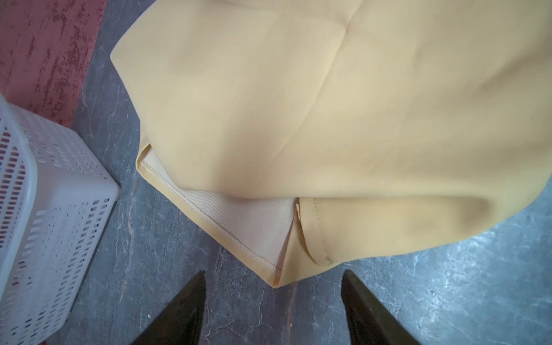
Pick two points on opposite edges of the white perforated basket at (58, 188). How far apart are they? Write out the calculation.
True size ≈ 32.3 cm
Opposite edges: (59, 125), (59, 328)
Apparent size = 328 − 125 = 203 px
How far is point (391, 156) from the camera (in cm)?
13.2
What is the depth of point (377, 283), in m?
0.157
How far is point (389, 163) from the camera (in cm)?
13.0
